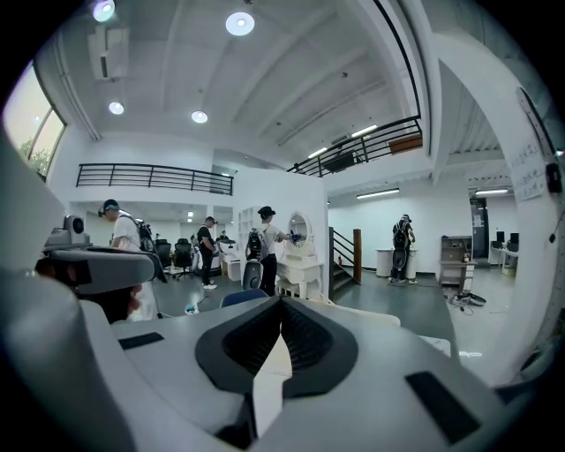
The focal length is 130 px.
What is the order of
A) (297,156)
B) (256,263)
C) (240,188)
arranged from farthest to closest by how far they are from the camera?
1. (297,156)
2. (240,188)
3. (256,263)

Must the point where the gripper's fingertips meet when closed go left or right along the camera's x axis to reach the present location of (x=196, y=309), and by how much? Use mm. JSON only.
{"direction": "left", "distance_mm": 1367}

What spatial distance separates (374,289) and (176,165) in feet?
22.83

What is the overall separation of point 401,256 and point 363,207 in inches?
77.27

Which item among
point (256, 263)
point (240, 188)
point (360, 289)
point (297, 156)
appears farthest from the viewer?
point (297, 156)

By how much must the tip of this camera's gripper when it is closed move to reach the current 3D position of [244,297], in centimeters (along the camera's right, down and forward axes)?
(-24.4, 39.3, 69.4)

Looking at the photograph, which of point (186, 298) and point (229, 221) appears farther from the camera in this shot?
point (229, 221)

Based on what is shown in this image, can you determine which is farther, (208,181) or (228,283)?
(208,181)

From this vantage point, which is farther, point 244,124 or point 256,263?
point 244,124

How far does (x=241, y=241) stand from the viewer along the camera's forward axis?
362.1cm

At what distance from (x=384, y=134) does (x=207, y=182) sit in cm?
558.6

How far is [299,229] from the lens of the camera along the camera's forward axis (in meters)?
2.28

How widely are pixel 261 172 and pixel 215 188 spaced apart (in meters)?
2.36

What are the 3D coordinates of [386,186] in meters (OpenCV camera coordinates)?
(3.048, -1.274, 3.231)

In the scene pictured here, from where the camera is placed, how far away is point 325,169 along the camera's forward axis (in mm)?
3945

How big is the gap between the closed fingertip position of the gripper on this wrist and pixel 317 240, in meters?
1.98

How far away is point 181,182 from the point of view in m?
3.86

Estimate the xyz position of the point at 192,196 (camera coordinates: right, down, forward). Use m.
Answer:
(-3.037, -1.140, 3.949)

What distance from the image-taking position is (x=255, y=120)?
15.188 ft

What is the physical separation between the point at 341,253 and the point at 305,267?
1.98 m

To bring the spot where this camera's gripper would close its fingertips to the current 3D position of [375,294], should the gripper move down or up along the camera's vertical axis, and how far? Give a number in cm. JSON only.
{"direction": "down", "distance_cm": 124.4}

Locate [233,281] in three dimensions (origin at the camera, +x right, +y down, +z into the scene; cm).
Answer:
(-128.1, 134.0, 324.3)

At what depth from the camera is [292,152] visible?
6616 mm

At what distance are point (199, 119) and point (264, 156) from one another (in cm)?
312.4

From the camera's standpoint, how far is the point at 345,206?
430.4 centimetres

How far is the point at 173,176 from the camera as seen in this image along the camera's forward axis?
12.072 feet

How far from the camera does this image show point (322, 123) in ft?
15.47
